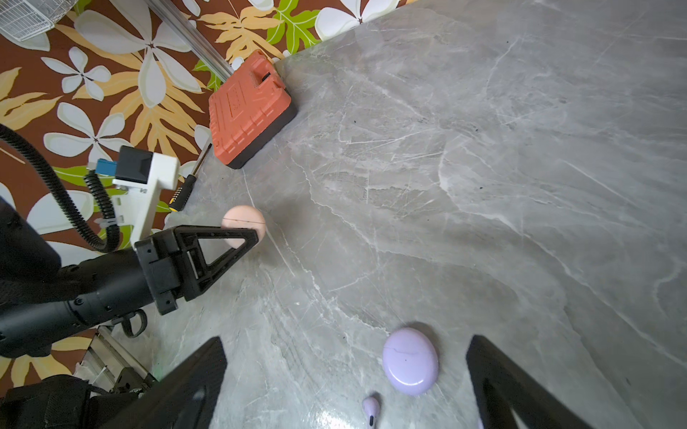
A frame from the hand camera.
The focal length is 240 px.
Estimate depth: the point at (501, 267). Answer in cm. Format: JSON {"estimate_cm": 22.2}
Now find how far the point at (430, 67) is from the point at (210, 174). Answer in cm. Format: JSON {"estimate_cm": 52.0}
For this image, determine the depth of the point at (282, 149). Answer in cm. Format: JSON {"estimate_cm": 47.7}
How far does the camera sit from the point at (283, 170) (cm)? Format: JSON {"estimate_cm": 44.8}
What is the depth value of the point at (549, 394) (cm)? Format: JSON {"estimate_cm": 6.4}
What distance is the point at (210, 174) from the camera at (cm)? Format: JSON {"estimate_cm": 58.8}
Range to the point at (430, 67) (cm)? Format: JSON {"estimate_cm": 36.8}
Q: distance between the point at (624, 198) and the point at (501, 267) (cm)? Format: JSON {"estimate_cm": 10.6}
